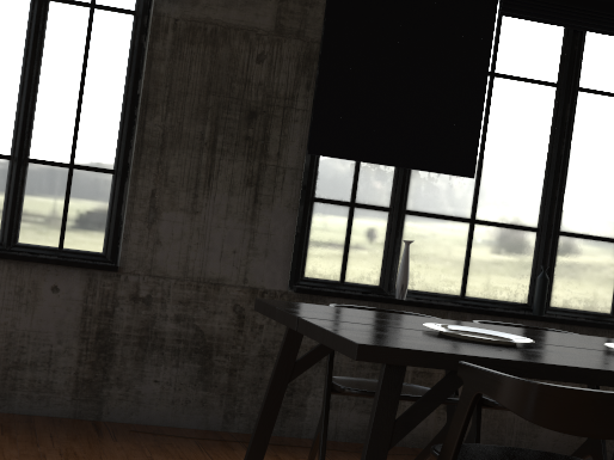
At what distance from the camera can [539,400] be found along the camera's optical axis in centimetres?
387

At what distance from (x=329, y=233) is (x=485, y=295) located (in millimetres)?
1241

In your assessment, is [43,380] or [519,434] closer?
[43,380]

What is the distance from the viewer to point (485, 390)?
4.04 metres

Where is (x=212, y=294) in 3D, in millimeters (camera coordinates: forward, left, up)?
(6897, 622, -421)

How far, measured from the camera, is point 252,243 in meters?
6.96

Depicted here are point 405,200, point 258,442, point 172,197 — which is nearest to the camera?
point 258,442

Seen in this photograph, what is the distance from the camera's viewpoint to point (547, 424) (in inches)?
152

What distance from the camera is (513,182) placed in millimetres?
7607

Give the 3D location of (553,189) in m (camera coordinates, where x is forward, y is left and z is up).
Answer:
(7.66, -1.74, 0.29)

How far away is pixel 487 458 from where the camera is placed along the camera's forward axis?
4.37 m

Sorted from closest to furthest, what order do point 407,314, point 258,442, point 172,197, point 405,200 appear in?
point 258,442
point 407,314
point 172,197
point 405,200

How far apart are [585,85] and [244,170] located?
2.61 m

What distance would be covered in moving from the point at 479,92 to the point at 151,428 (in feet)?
10.4

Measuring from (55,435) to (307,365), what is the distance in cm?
162

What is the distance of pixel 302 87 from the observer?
276 inches

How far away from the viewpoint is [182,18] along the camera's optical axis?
6748mm

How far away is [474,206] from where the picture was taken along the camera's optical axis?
7521mm

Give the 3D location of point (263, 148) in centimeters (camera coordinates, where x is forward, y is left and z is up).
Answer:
(695, 29, 53)

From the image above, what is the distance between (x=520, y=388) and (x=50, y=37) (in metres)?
4.03

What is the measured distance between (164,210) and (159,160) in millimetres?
325

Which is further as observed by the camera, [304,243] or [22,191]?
[304,243]

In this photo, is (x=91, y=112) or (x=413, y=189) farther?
(x=413, y=189)
